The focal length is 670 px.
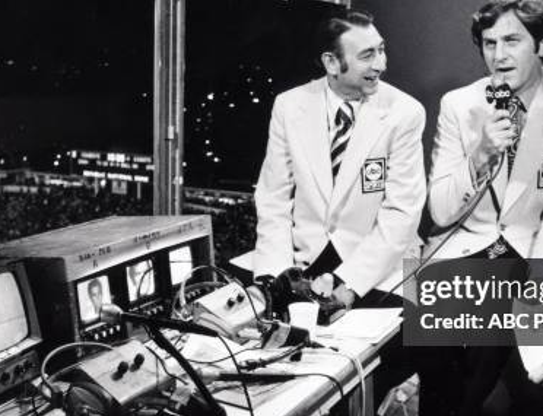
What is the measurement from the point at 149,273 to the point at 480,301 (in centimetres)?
166

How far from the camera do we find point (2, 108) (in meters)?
2.67

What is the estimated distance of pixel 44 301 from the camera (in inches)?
70.9

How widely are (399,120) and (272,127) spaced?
570mm

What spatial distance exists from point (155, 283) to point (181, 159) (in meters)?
0.79

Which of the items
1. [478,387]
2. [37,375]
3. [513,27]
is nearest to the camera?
[37,375]

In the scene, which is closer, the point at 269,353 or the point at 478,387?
the point at 269,353

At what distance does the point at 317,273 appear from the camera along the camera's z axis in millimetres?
2970

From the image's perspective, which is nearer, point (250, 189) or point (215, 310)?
point (215, 310)

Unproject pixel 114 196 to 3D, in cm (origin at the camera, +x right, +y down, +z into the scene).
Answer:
(-66, -5, 290)

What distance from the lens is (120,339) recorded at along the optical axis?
1.95m

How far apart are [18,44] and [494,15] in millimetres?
2169

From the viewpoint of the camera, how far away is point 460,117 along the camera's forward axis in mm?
3202

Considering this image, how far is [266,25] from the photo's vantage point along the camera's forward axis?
3.67 metres

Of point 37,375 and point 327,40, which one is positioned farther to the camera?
point 327,40

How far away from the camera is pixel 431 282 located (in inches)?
121

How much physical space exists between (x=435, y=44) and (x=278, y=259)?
1.48 metres

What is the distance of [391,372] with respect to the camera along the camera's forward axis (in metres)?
2.76

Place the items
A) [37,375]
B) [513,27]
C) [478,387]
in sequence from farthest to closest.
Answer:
[513,27]
[478,387]
[37,375]

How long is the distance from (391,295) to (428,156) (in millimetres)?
1111

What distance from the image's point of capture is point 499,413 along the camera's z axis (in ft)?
7.66

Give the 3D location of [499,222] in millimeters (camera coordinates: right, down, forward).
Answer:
(1032, 66, 2962)

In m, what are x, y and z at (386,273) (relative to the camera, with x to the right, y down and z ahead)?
(0.49, 0.28, 2.85)
